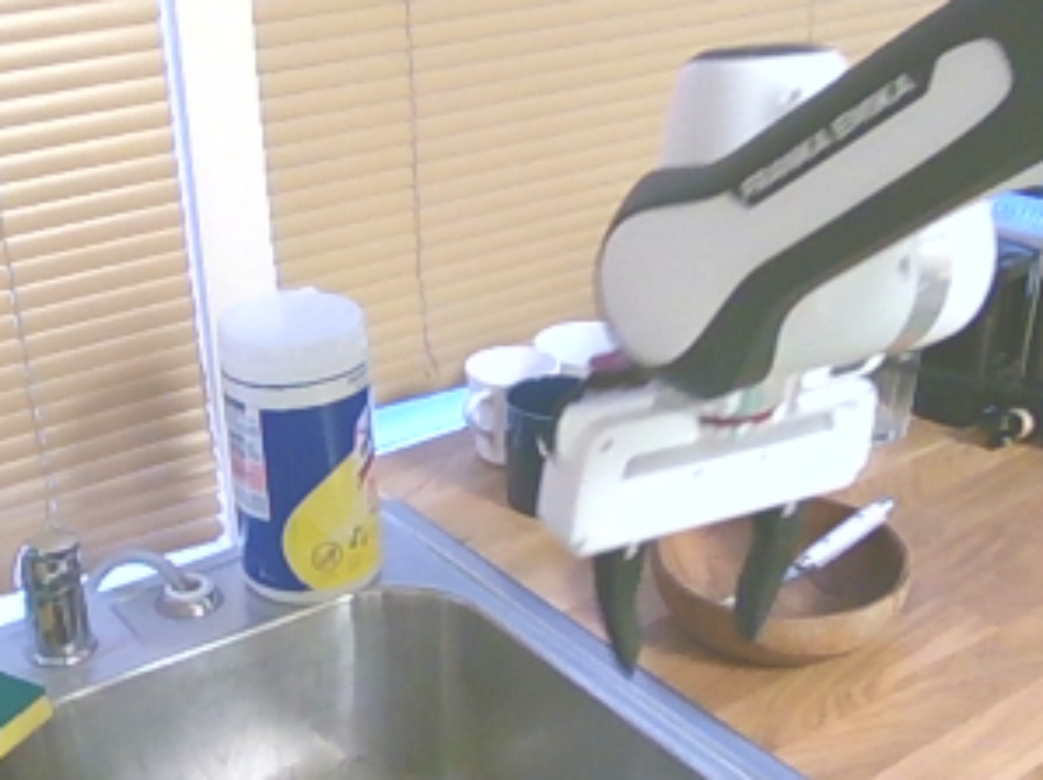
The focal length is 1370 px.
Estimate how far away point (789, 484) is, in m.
0.76
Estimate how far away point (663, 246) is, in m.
0.55
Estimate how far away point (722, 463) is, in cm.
73.2
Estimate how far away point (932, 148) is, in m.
0.45
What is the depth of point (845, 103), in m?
0.48
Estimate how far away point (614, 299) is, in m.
0.58
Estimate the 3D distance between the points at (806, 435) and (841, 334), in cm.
19.8
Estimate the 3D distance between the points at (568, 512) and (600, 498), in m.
0.02
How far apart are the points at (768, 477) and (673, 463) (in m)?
0.07
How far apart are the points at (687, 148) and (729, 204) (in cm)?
13.7
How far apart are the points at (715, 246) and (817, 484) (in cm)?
28.4
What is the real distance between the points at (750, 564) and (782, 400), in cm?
14.2
